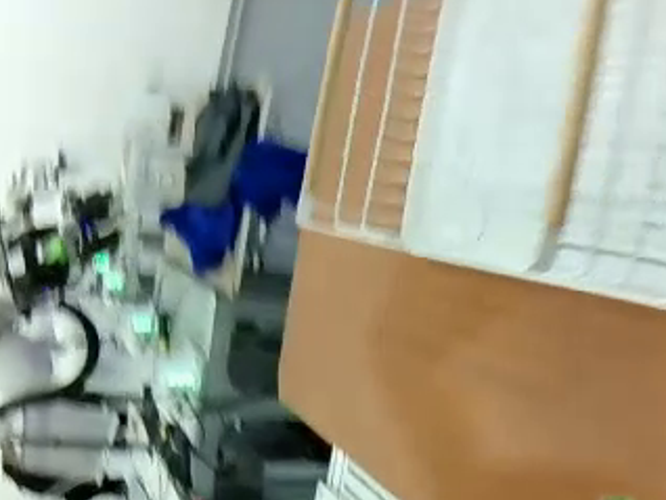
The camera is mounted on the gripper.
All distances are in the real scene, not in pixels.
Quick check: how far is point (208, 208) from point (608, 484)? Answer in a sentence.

I'd say 168 centimeters.

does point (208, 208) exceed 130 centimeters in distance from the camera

yes

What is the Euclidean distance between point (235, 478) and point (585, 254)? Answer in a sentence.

That's roughly 200 centimeters.

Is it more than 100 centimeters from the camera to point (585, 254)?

no

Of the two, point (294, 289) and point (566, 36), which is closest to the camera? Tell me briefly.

Point (566, 36), I think.

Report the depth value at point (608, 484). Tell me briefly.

About 51 centimeters from the camera.

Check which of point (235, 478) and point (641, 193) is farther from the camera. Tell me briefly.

point (235, 478)

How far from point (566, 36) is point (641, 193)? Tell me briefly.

Straight line: 19 centimeters.

